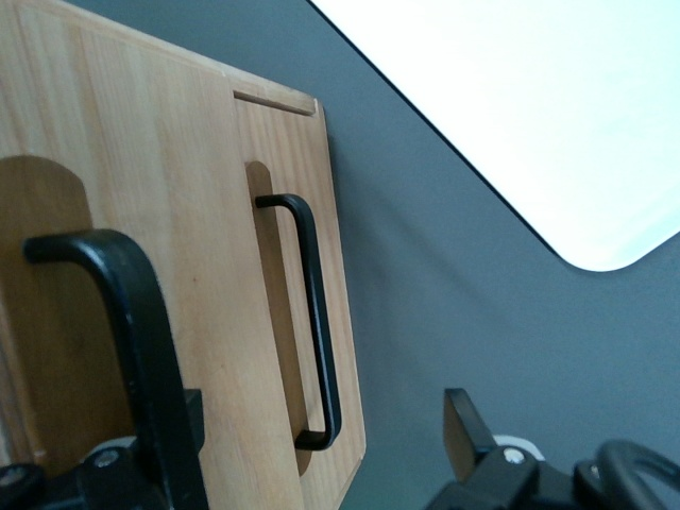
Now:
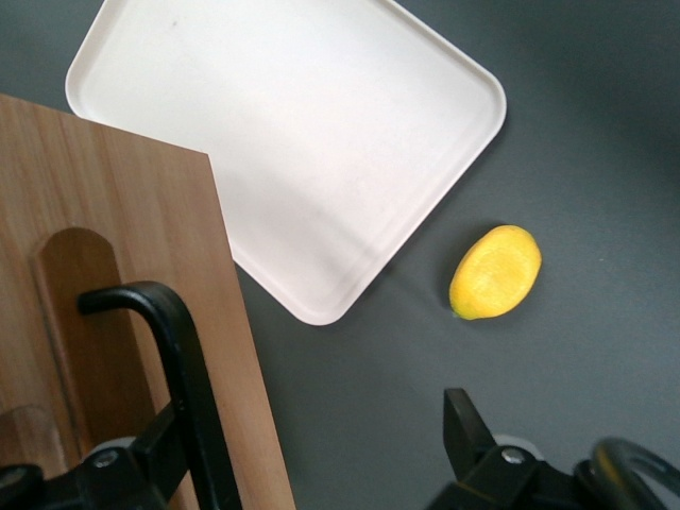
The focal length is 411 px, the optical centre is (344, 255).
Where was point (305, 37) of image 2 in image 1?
out of view
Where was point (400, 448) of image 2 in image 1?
[664, 435]
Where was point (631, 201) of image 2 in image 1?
out of view
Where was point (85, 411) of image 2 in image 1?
moved
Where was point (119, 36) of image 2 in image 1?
out of view
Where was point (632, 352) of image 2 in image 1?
out of view
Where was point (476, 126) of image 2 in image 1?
out of view
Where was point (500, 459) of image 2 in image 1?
on the gripper
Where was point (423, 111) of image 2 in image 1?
out of view
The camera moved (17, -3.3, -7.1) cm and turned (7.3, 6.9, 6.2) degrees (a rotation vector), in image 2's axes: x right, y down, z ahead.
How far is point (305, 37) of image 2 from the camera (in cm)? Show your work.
Match in image 1: out of view, so can't triangulate
Estimated depth ≈ 36.5 cm
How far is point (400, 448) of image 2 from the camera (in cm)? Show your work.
Match in image 1: (664, 435)
Lens distortion: small
With the camera's turn undone = (664, 435) rotated by (-7.3, -6.9, -6.2) degrees = (626, 449)
Shift in x = 626 - 400 = 226 px
Pixels from centre = 626 - 344 = 282 px
Depth = (focal length × move right - pixels from centre × move ahead) / shift = (411 × 17 - 282 × (-7.1)) / 226 = (6987 - (-2002.2)) / 226 = 8989.2 / 226 = 39.8 cm
